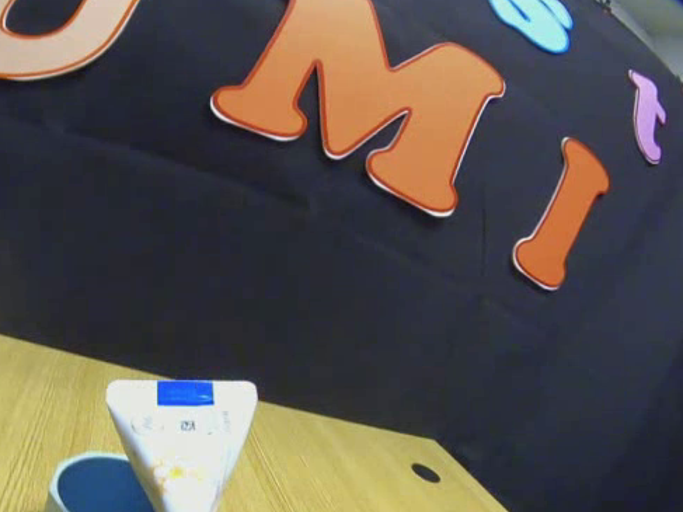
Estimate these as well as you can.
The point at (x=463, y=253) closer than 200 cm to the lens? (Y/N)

Y

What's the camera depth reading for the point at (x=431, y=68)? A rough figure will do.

The depth at the point at (x=431, y=68) is 63 cm.

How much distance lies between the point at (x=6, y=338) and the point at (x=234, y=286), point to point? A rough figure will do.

The actual distance between the point at (x=6, y=338) and the point at (x=234, y=286) is close to 32 cm.

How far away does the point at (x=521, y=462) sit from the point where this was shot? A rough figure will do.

The z-distance from the camera to the point at (x=521, y=462) is 92 cm.

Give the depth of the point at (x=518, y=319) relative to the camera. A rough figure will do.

Measured from the camera, the point at (x=518, y=319) is 78 cm away.

